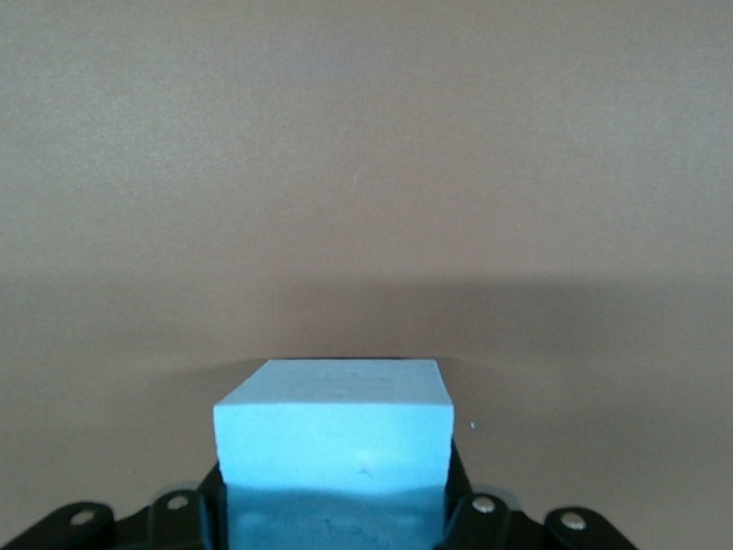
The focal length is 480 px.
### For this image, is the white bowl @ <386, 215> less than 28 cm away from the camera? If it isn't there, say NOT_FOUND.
NOT_FOUND

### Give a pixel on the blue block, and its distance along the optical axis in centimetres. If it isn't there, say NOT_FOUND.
<336, 437>, 12.1 cm

